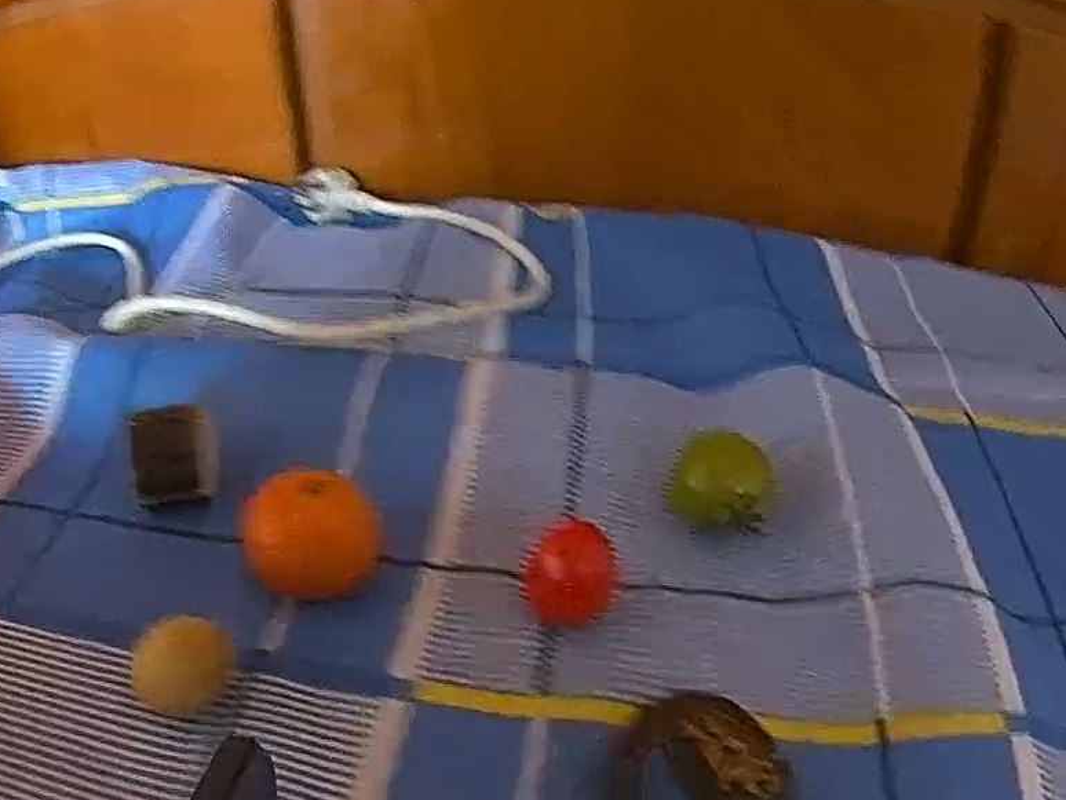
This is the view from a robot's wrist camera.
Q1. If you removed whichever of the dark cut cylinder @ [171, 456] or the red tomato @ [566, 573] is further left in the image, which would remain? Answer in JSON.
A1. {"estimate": "the red tomato"}

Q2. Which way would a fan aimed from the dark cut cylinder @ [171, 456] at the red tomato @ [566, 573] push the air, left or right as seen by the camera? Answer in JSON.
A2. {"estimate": "right"}

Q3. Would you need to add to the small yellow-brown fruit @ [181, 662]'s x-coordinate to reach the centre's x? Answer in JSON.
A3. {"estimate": "yes"}

